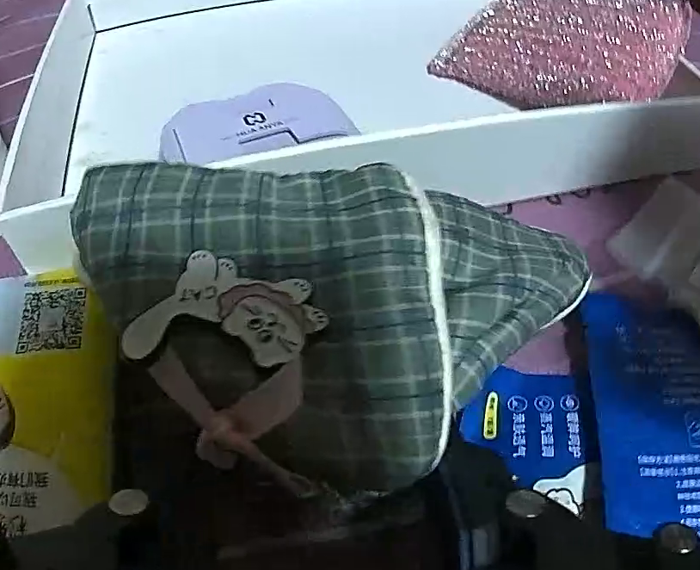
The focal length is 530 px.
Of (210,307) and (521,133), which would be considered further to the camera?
(521,133)

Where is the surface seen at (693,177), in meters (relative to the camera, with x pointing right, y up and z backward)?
(0.156, 0.046, -0.198)

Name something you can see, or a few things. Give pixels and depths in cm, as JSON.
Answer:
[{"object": "white box", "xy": [385, 170], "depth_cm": 11.6}, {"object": "green plaid slipper", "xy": [313, 291], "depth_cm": 10.0}]

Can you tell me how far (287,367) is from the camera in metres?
0.092

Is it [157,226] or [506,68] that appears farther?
[506,68]

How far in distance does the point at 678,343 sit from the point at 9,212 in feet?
0.645

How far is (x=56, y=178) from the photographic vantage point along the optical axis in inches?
6.74

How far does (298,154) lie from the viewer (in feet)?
0.445

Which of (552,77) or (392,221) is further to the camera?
(552,77)

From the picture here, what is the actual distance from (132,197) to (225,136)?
0.062 meters

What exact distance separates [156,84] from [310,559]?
0.208 m

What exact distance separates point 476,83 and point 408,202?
140 millimetres

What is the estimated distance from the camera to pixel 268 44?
24.4 centimetres

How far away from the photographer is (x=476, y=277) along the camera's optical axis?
114mm

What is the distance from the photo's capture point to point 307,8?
27.0 centimetres

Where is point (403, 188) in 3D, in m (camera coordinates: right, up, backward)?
(0.012, 0.020, -0.112)

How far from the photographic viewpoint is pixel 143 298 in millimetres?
97

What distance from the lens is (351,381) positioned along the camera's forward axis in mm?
92
